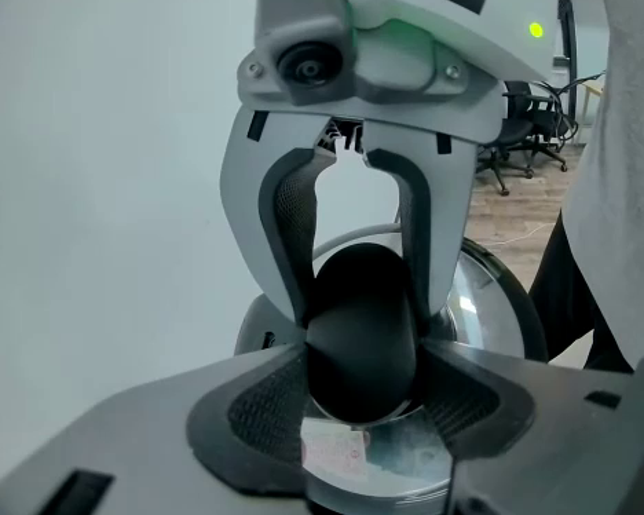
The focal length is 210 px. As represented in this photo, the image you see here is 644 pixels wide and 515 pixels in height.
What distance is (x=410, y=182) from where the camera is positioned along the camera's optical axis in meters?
0.090

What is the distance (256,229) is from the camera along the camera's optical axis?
11.1cm

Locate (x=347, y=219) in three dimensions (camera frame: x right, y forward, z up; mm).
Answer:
(119, 968, 180)

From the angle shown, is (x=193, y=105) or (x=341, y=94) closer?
(x=341, y=94)

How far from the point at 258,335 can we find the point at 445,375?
0.120 metres

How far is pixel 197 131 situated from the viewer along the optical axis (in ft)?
1.438

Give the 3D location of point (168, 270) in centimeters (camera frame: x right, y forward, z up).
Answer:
(-34.3, 42.6, -3.3)

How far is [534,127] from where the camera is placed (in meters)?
0.964

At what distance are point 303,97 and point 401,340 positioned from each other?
105 millimetres

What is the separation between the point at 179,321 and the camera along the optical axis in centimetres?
44.3

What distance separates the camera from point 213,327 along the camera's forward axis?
51.1 centimetres

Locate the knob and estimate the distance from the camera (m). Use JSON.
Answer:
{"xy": [361, 325], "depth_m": 0.078}

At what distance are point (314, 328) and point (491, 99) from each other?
13.1 cm

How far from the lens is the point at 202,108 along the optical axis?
17.12 inches

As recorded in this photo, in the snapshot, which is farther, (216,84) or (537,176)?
(537,176)

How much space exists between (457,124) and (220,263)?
1.848 feet

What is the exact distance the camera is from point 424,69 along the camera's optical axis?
54 mm

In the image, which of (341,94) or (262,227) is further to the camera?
(262,227)
